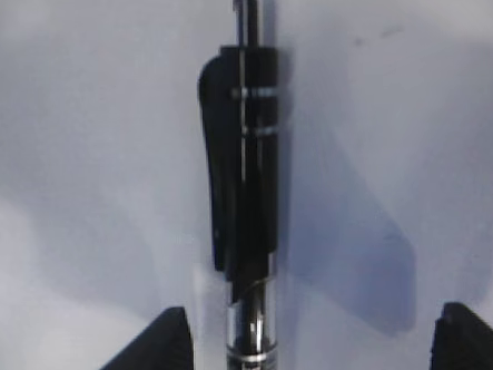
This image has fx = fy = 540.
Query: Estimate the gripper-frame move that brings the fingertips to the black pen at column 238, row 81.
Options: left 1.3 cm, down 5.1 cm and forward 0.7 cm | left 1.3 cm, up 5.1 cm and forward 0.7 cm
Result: left 1.3 cm, up 5.1 cm and forward 0.7 cm
